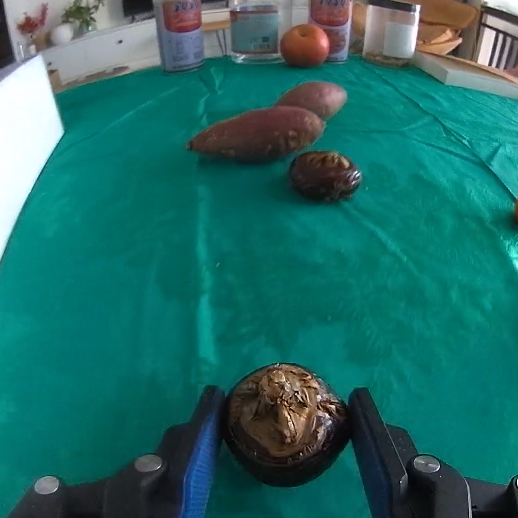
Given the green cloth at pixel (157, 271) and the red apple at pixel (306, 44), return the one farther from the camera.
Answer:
red apple
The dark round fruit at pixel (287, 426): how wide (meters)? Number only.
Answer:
0.037
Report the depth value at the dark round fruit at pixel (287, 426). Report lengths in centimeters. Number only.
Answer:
8.9
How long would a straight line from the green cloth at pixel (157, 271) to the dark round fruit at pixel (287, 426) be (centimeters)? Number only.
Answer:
11.6
